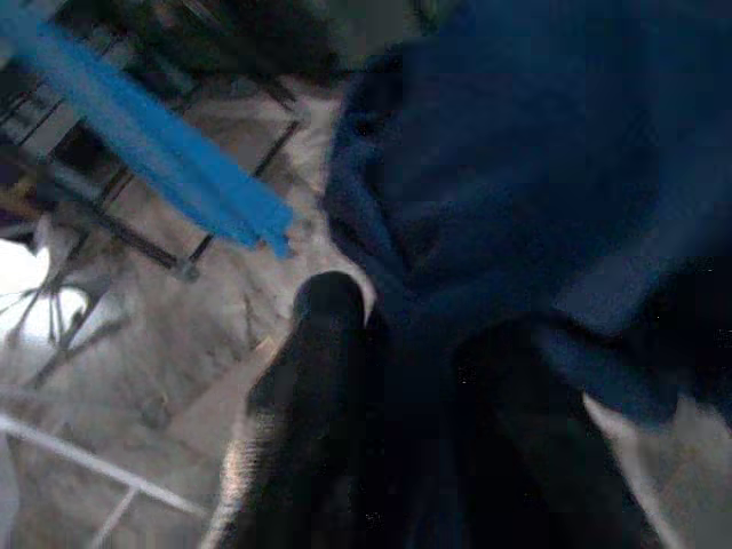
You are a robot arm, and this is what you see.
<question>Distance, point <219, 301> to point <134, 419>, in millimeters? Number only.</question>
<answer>328</answer>
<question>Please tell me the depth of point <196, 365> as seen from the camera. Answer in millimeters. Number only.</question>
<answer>1065</answer>
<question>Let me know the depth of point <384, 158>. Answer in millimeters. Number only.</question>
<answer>80</answer>
